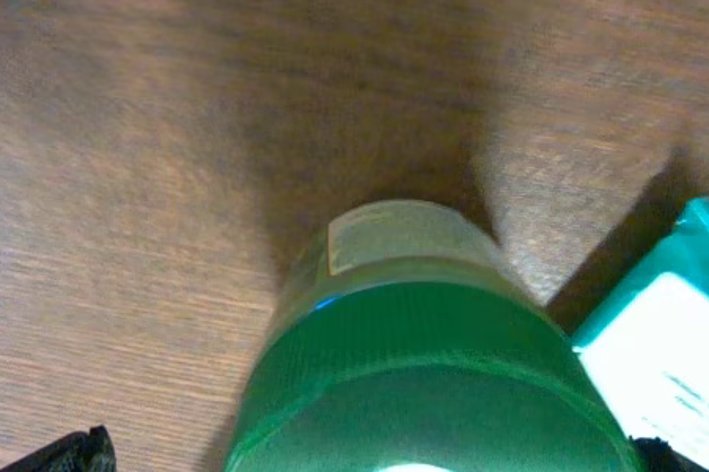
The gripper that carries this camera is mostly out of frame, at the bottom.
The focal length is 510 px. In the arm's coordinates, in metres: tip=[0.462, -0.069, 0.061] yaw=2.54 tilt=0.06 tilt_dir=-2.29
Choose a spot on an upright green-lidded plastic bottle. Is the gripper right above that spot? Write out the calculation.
Upright green-lidded plastic bottle: at (423, 389)
Going straight down, the gripper lands at: (352, 465)
Gap right in the image ≈ 0.009 m
Gap up in the image ≈ 0.027 m
Image right, in the arm's axes = (cos(yaw), sin(yaw)) = (cos(2.54), sin(2.54)) = (-0.824, 0.566)
Image up, in the arm's axes = (-sin(yaw), cos(yaw)) = (-0.566, -0.824)
Move = gap right × image right + gap up × image up = 0.009 × (-0.824, 0.566) + 0.027 × (-0.566, -0.824) = (-0.023, -0.017) m
New position = tip + move = (0.462, -0.069) + (-0.023, -0.017) = (0.439, -0.086) m
Length of the move = √((-0.023)² + (-0.017)²) = 0.029 m
Lined up (within 0.02 m)? 0.029 ≥ 0.02, so no
